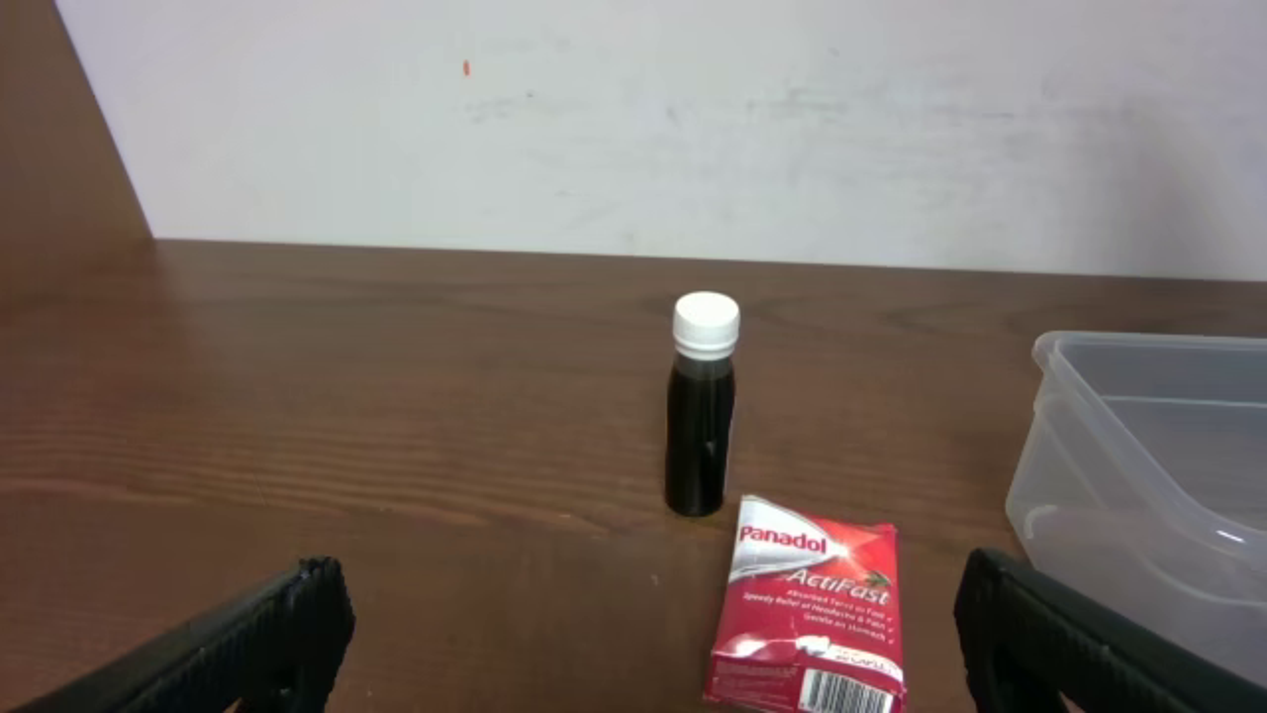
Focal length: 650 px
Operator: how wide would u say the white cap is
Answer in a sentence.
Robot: I'd estimate 1.1 inches.
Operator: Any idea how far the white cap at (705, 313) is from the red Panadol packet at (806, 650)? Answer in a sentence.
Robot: I get 5.5 inches.
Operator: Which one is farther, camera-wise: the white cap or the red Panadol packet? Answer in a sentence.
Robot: The white cap is further away.
